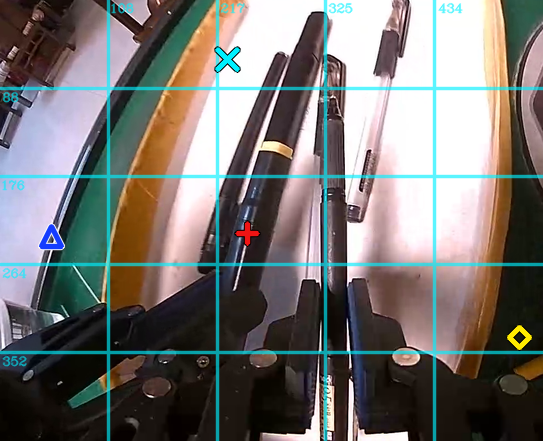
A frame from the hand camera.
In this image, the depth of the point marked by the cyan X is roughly 23 centimetres.
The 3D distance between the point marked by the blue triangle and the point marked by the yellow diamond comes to 39 centimetres.
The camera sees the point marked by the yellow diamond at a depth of 12 centimetres.
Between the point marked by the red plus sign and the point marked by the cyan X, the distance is 15 centimetres.
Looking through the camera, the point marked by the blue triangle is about 31 centimetres away.
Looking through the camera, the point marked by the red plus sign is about 15 centimetres away.
